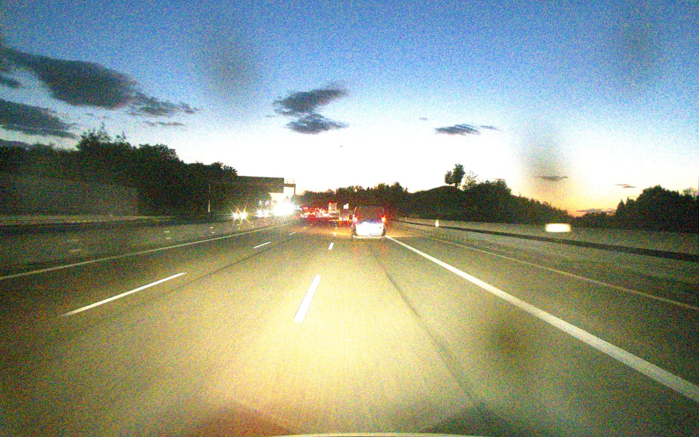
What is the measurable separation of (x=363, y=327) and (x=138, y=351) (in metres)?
3.05

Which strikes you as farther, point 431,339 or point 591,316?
point 591,316

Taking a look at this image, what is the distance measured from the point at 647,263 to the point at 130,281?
11564 millimetres

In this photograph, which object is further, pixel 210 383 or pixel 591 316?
pixel 591 316

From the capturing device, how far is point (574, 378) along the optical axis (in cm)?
568

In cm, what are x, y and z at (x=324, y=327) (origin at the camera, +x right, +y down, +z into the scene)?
(-43, 150, 826)

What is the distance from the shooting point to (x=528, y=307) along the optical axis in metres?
10.0

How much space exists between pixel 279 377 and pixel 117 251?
19385 millimetres

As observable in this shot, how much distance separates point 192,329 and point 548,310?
224 inches

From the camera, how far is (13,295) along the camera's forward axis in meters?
11.1

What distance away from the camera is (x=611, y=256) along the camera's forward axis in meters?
14.7

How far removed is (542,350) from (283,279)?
8.22 meters

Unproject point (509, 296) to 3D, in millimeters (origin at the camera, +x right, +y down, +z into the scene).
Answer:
(3011, 1516, 11455)

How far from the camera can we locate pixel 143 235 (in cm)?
2644

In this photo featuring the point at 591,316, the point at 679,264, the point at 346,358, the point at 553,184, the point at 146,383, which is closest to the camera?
the point at 146,383

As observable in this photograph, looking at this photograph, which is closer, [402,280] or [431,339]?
[431,339]

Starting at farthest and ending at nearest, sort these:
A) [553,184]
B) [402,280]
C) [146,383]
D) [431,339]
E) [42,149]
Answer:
1. [42,149]
2. [553,184]
3. [402,280]
4. [431,339]
5. [146,383]

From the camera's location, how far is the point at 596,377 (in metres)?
5.66

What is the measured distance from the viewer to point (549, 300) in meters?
10.9

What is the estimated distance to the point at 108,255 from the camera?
21.2 meters

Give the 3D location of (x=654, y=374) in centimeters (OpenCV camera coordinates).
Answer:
(293, 149, 577)

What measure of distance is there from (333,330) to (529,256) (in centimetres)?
1517

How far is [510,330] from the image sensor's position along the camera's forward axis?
26.6 ft
